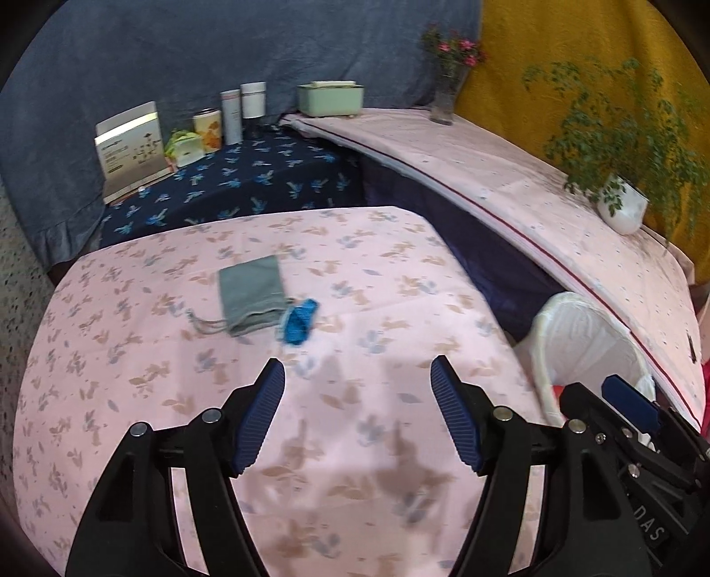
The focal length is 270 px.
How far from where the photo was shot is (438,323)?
27.5 cm

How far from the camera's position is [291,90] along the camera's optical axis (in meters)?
0.744

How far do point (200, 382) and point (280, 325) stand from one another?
3.84 inches

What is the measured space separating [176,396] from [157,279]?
0.551ft

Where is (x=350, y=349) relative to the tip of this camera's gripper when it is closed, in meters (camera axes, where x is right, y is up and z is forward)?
(-0.005, -0.022, 0.118)

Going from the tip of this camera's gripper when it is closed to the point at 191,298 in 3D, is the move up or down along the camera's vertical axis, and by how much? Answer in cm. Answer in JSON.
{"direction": "up", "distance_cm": 2.3}

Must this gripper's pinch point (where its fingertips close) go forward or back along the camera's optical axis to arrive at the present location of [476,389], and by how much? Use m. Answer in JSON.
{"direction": "back", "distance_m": 0.041}

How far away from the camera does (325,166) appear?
67.1cm

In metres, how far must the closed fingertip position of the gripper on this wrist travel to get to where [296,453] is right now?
0.113

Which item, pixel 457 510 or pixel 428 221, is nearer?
pixel 457 510

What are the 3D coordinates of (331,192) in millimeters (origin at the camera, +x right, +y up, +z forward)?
(-70, 270, 741)

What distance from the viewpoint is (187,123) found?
0.616 meters

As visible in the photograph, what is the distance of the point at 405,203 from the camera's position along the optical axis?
73.1cm

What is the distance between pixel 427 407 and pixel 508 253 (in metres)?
0.451

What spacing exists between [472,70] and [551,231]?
90.6 cm

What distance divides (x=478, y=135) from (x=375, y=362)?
99.8cm

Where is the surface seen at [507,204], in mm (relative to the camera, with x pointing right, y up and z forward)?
(258, 142, 398)

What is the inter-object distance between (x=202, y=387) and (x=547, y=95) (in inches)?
46.81

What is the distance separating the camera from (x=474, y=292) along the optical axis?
311 millimetres

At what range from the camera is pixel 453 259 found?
358 mm

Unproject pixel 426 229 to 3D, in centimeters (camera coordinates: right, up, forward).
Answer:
(10.8, 9.0, 40.3)

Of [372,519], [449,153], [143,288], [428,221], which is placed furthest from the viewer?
[428,221]

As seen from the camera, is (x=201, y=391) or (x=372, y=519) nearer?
(x=372, y=519)

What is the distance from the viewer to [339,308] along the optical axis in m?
0.281

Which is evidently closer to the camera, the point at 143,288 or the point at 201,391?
the point at 201,391

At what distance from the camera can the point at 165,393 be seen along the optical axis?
0.193m

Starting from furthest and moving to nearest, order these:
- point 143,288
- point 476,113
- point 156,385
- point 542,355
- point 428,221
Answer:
point 476,113
point 428,221
point 143,288
point 542,355
point 156,385
